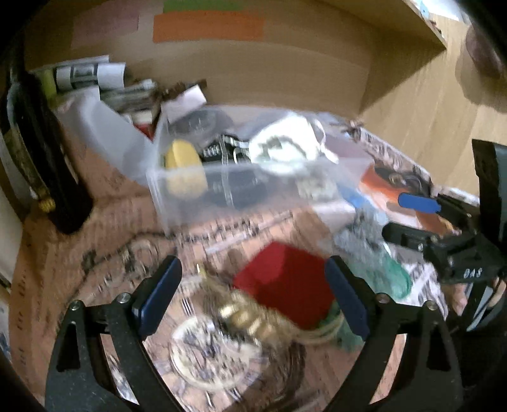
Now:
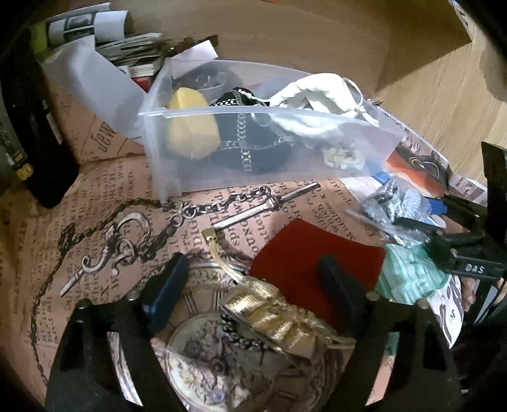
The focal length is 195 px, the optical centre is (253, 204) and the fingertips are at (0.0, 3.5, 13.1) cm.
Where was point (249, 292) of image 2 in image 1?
[229, 298]
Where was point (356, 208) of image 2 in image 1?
[326, 233]
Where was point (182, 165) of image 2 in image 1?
[180, 204]
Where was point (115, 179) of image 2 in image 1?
[126, 213]
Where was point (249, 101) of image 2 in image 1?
[232, 147]
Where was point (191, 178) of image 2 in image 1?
[188, 214]
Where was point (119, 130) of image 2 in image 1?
[127, 173]
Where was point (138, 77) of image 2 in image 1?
[139, 123]
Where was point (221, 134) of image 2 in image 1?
[208, 180]
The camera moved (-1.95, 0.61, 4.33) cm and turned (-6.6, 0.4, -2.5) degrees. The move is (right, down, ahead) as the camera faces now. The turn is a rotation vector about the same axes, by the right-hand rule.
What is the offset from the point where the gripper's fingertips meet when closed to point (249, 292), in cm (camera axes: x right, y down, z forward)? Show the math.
In image 1: (229, 298)
Lens distortion: too large to triangulate
Depth ≈ 8.7 cm
Right of the camera ≈ -0.2 cm
Down from the camera ≈ 4.3 cm
From the fingertips = (right, down, depth) − fingertips = (-0.2, 4.3, 8.7) − (0.0, 3.5, 13.1) = (-0.2, 0.8, -4.4) cm
Between the fingers? maybe
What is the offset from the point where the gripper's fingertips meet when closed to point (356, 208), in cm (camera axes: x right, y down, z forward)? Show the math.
In image 1: (326, 233)
Lens distortion: too large to triangulate
Depth ≈ 16.6 cm
Right of the camera ≈ 9.8 cm
Down from the camera ≈ 0.4 cm
From the fingertips = (right, down, depth) − fingertips = (9.8, 0.4, 16.6) − (0.0, 3.5, 13.1) = (9.8, -3.1, 3.5) cm
Between the fingers? no
